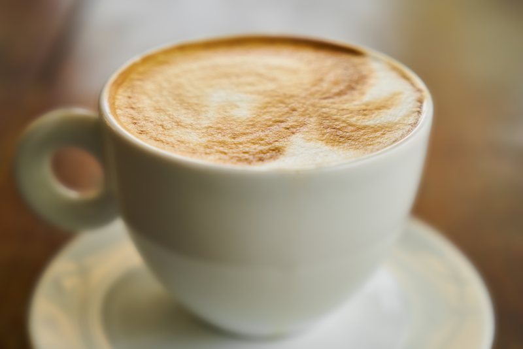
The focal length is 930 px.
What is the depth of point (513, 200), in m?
0.348
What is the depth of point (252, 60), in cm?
30.6
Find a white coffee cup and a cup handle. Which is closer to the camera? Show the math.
White coffee cup: pixel (235, 217), depth: about 24.3 cm
Cup handle: pixel (44, 177), depth: about 29.5 cm
Compare the depths: 24.3 < 29.5
Answer: white coffee cup
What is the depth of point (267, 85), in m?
0.285
